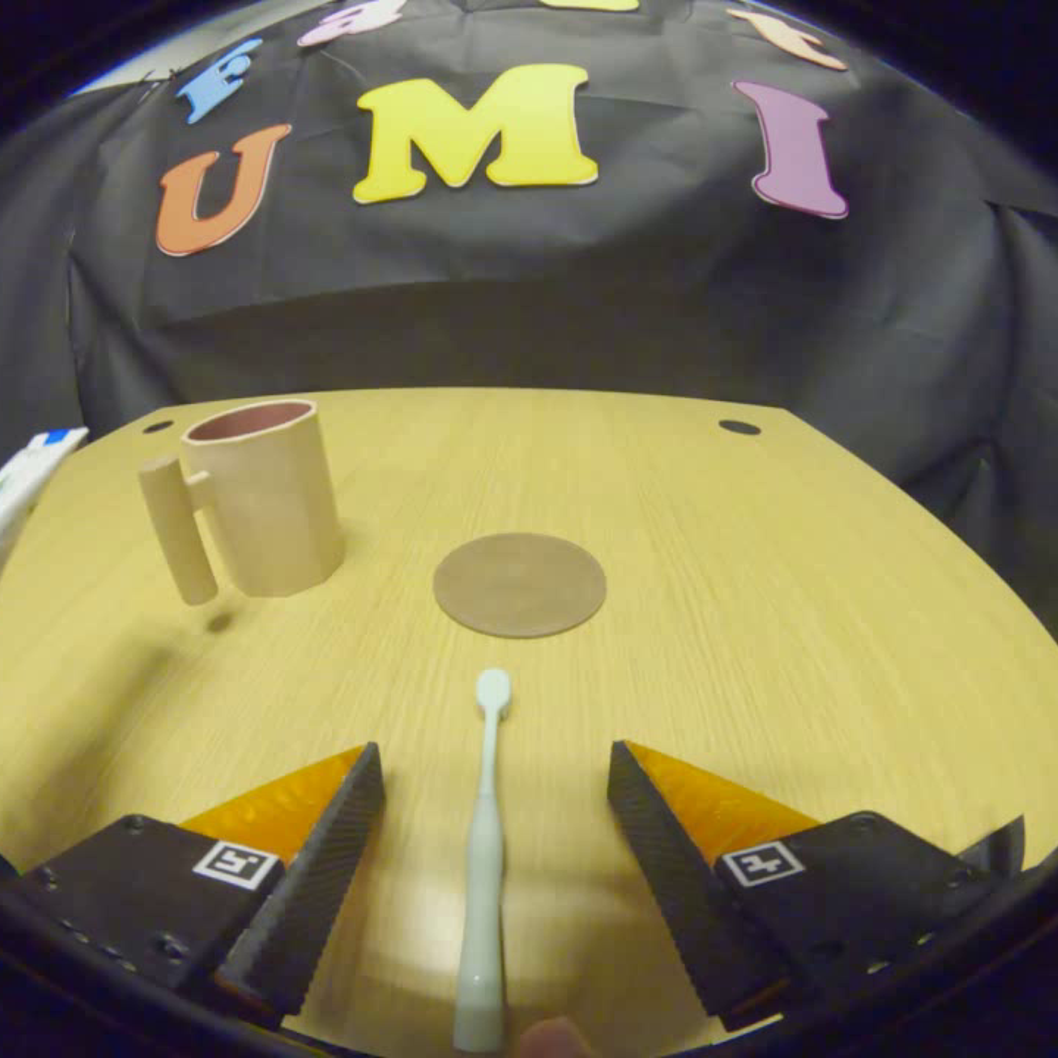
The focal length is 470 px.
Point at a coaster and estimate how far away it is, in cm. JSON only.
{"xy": [519, 582], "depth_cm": 24.7}
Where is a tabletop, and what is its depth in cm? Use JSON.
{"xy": [807, 616], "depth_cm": 21.2}
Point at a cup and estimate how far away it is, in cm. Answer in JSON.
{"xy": [265, 498], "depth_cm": 19.6}
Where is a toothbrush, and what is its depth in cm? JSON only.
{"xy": [484, 867], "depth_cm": 10.7}
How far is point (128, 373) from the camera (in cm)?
66.3
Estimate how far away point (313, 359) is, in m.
0.632
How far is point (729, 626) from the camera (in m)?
0.211
